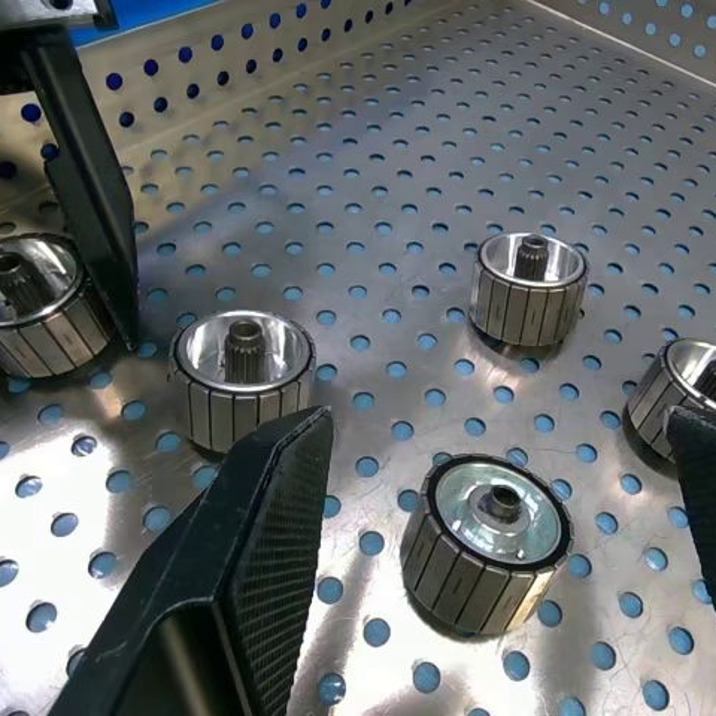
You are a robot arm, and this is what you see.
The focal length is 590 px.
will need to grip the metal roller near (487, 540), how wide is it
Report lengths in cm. From the image, the width of the metal roller near (487, 540) is estimated at 3.3 cm.
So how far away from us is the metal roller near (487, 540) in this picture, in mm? In this image, the depth of the metal roller near (487, 540) is roughly 124 mm.
